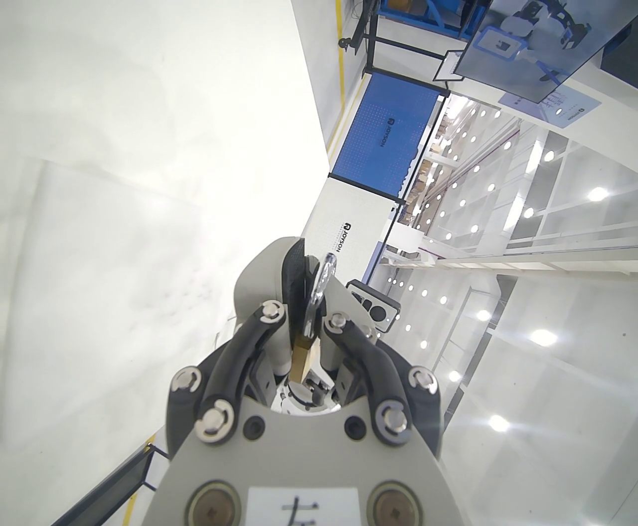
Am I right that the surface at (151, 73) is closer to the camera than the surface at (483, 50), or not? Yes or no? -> Yes.
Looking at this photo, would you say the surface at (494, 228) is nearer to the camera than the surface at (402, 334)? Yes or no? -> Yes.
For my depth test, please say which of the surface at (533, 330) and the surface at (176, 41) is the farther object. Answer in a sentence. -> Comparing how far the surface at (533, 330) and the surface at (176, 41) are from the camera, the farther is the surface at (533, 330).
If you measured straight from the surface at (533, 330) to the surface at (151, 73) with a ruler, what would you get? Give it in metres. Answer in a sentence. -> Going straight from the surface at (533, 330) to the surface at (151, 73) covers 5.7 m.
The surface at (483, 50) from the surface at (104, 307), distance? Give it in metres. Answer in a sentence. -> The surface at (483, 50) and the surface at (104, 307) sit about 2.8 m from each other.
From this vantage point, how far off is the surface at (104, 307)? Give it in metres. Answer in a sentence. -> Measured from the camera, the surface at (104, 307) is 0.2 m away.
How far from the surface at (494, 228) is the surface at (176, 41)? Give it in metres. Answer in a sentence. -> The 3D distance between the surface at (176, 41) and the surface at (494, 228) comes to 6.7 m.
